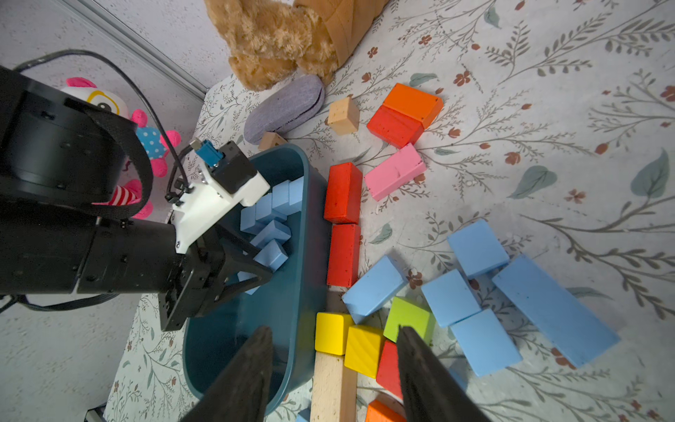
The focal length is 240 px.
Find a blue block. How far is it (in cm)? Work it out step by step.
Pixel: (566, 321)
Edges: (538, 327), (571, 293)
Apparent size = √((571 − 538)² + (327 − 293)²) = 47 px
Physical size ≈ 2.9 cm
Depth = focal length × physical size / apparent size = 240 × 2.9 / 47 = 14.8 cm
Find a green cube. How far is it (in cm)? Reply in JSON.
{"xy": [406, 314], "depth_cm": 18.5}
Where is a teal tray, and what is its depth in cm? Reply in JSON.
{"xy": [284, 305], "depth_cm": 28.7}
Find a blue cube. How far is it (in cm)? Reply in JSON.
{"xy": [481, 255], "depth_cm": 17.0}
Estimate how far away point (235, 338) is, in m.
0.302
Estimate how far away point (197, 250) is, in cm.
20.1
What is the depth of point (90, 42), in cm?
51.4
